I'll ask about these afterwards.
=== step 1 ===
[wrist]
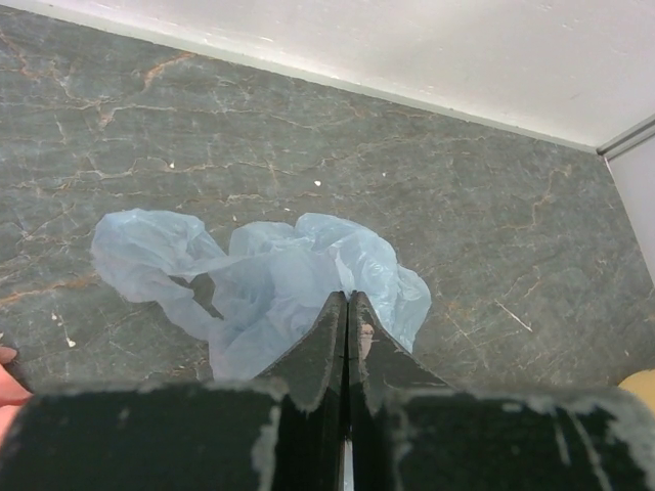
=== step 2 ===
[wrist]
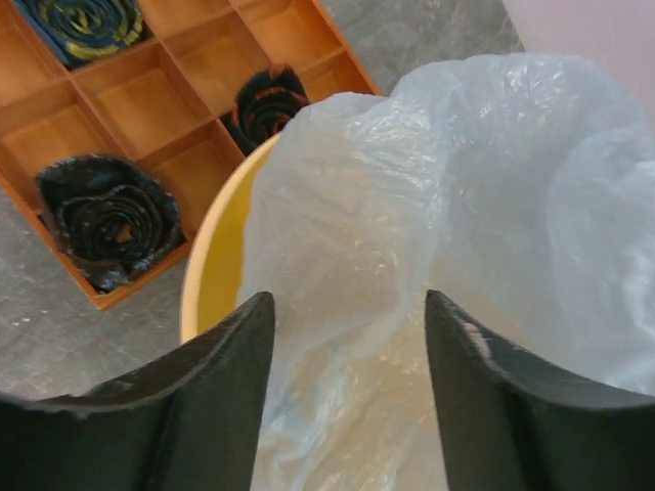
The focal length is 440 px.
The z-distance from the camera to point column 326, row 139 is one hundred seventy-one millimetres.
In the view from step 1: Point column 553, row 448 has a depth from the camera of twenty-nine millimetres.
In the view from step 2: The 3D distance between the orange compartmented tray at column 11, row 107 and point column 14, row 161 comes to forty-six millimetres.
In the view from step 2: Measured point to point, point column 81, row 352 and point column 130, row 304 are fifty-four millimetres apart.
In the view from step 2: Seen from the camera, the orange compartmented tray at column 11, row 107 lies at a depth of three hundred sixty-four millimetres.
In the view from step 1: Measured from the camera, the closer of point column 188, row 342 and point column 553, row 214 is point column 188, row 342.
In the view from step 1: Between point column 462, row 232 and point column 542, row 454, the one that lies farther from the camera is point column 462, row 232.
